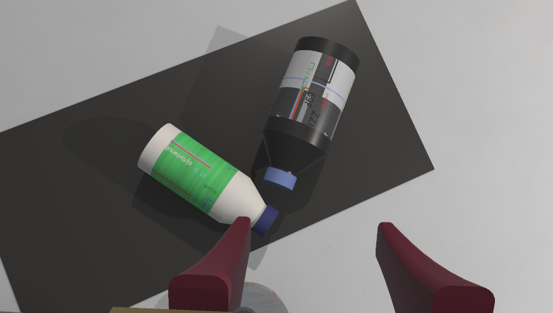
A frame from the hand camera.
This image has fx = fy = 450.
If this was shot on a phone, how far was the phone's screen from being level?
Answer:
9°
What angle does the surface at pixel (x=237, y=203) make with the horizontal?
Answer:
26°
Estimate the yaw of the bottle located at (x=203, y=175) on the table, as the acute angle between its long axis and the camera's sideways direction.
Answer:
34°
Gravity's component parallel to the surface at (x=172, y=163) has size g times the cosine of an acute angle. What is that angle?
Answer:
78°
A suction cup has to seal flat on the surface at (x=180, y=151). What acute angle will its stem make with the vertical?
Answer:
18°
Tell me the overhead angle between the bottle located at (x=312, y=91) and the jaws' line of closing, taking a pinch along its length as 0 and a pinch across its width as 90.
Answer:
71°
